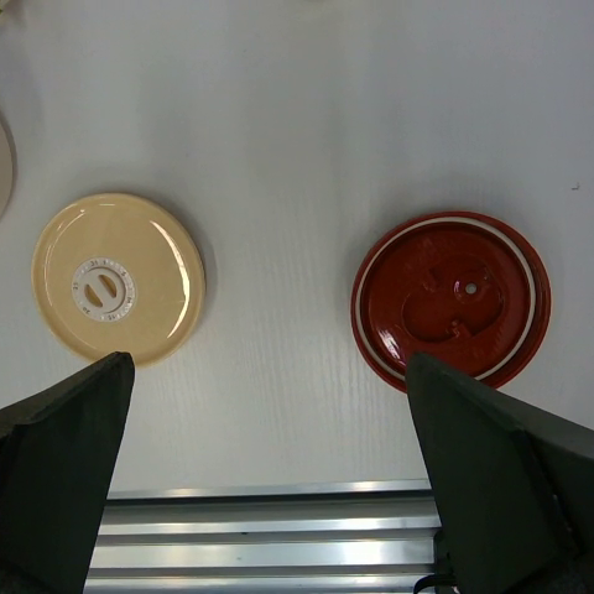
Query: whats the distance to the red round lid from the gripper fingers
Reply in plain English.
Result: Distance from the fingertips to the red round lid: 18.5 centimetres.
